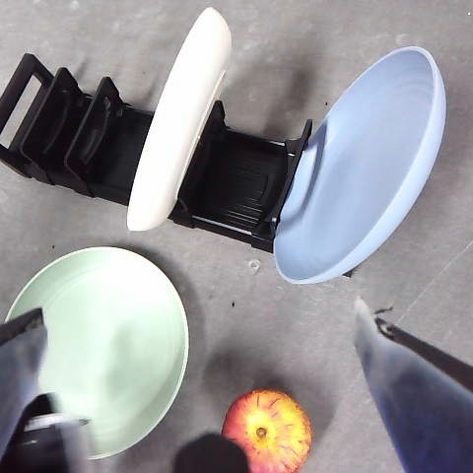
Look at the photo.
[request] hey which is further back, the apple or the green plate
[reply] green plate
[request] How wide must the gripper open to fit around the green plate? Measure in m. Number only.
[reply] 0.170
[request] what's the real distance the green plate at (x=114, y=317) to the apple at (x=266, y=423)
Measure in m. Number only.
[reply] 0.192
